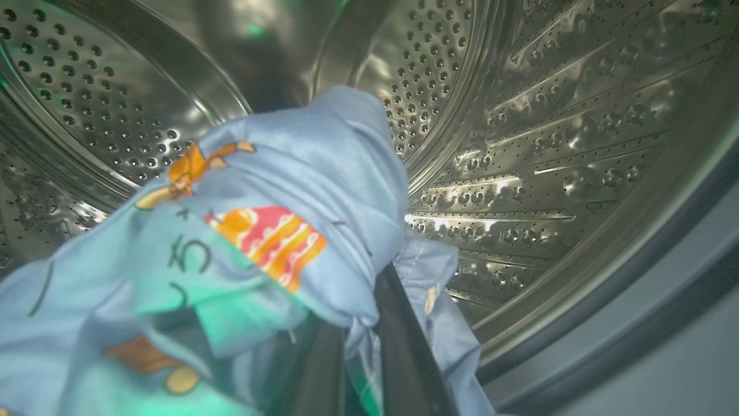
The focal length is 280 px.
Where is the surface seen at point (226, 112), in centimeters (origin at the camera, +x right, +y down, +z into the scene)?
(-14.4, -11.2, 28.2)

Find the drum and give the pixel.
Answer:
(520, 144)

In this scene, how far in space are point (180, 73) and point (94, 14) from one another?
7.3 cm

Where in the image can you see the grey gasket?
(646,271)

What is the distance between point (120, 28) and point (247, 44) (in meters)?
0.10

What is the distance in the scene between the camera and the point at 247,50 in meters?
0.25

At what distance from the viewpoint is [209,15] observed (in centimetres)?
23.2

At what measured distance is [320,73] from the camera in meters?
0.28

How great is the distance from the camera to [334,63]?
10.76 inches

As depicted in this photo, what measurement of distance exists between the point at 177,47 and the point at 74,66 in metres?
0.09

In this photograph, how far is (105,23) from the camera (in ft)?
0.73

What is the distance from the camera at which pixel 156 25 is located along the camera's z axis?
0.758 ft

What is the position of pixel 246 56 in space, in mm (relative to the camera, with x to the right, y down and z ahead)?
(-113, -154, 256)

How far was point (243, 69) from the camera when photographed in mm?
262

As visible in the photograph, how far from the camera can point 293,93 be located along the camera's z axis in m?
0.28
